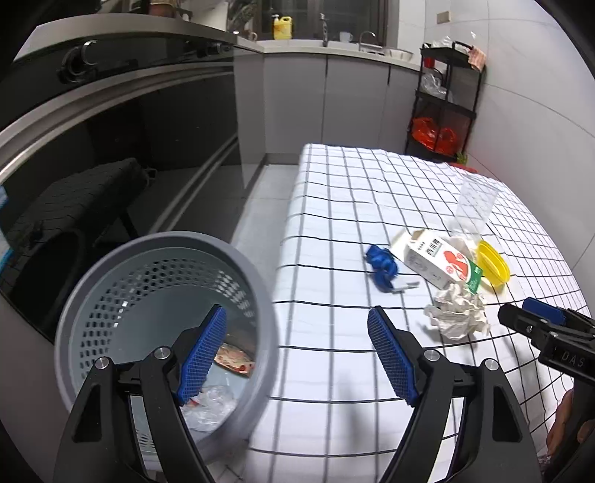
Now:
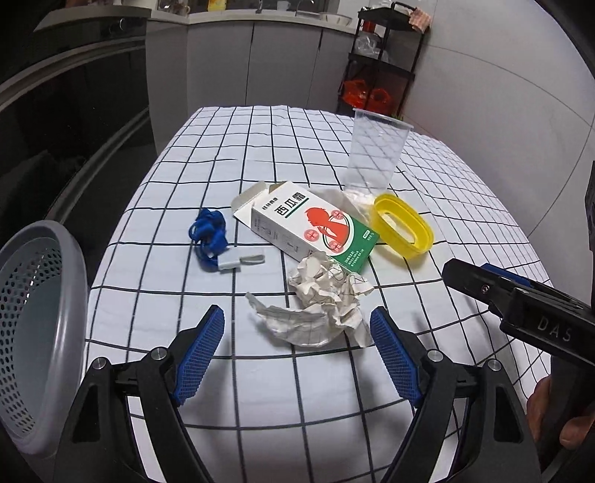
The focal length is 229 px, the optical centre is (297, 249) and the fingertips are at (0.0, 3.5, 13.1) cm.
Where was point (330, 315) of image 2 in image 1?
[471, 317]
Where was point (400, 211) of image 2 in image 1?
[488, 253]
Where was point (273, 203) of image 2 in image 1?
[423, 246]
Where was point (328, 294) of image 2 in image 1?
[472, 304]
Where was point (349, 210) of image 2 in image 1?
[465, 253]
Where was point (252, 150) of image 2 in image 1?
[378, 195]
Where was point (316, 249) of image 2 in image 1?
[454, 279]
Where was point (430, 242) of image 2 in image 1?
[507, 275]
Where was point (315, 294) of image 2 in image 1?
[466, 304]
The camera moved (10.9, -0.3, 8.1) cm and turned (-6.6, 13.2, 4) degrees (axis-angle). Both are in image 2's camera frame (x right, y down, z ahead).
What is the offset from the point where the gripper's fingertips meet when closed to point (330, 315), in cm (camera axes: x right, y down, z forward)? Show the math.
In image 1: (471, 317)
Lens distortion: too large to triangulate
Depth by eye ≈ 12.2 cm
Right of the camera ≈ 1.8 cm
Down from the camera ≈ 3.7 cm
Offset = (right, down, depth) − fingertips = (1.8, 3.7, 12.2) − (0.0, 3.5, 13.1) = (1.8, 0.2, -0.9) cm
Is that point where the fingertips would close? yes
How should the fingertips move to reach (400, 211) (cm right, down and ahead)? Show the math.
In image 1: (488, 253)
Lens distortion: too large to triangulate
Depth by eye ≈ 23.5 cm
Right of the camera ≈ 11.5 cm
Down from the camera ≈ -4.2 cm
Offset = (right, down, depth) − fingertips = (11.5, -4.2, 23.5) − (0.0, 3.5, 13.1) = (11.5, -7.7, 10.4) cm
Is that point where the fingertips would close? no
